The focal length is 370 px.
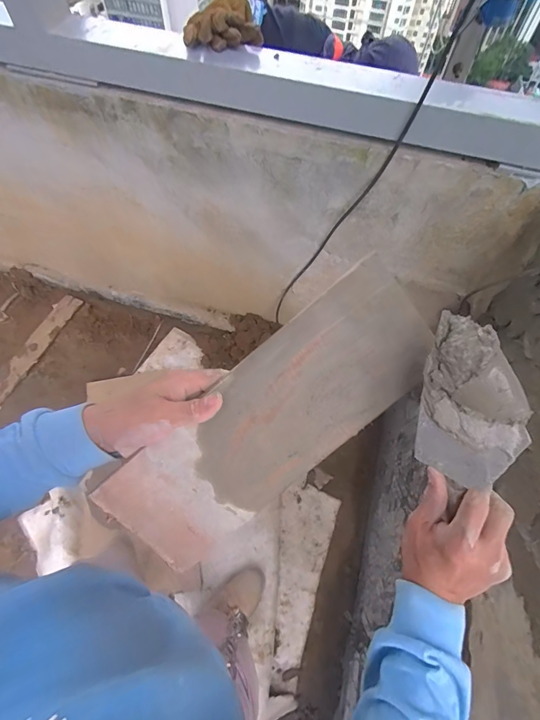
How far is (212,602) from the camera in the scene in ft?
3.922

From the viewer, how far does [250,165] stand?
995 millimetres

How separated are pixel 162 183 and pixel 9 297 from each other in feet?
3.732

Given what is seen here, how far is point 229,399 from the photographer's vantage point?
13.31 inches

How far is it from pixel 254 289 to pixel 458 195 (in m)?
0.787

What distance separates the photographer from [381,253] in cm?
112.3

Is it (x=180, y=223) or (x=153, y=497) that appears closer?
(x=153, y=497)

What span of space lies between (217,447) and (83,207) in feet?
4.605

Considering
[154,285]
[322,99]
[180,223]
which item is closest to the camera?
[322,99]

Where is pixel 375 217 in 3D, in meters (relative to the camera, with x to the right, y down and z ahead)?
(0.294, -0.399, 1.023)

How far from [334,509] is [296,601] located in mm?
327

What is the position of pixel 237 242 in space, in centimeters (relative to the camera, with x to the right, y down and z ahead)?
(-11.6, -41.7, 130.4)

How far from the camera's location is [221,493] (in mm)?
360

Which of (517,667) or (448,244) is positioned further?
(448,244)

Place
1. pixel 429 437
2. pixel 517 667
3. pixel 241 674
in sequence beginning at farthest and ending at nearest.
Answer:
pixel 517 667
pixel 241 674
pixel 429 437

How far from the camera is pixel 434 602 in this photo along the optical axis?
1.123 feet

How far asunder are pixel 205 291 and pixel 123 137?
0.662 meters

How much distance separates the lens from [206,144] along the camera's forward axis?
3.187 ft

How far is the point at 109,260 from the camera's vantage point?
1.616m

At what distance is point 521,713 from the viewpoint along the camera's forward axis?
1.794 ft

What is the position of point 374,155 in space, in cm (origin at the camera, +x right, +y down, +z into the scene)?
(24.8, -48.5, 86.8)

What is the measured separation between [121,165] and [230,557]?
1.336 meters

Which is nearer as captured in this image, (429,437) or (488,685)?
(429,437)
